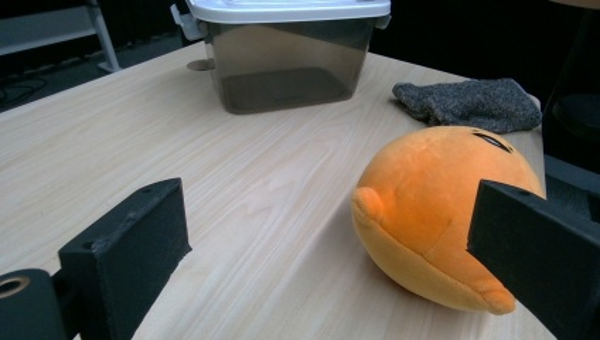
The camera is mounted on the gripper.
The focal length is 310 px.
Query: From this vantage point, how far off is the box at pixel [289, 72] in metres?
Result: Its depth is about 0.385 metres.
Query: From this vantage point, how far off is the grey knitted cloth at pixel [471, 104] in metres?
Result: Its depth is about 0.401 metres.
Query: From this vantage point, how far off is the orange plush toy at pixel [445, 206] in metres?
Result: Its depth is about 0.176 metres.
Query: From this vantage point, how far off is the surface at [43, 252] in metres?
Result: Its depth is about 0.237 metres.
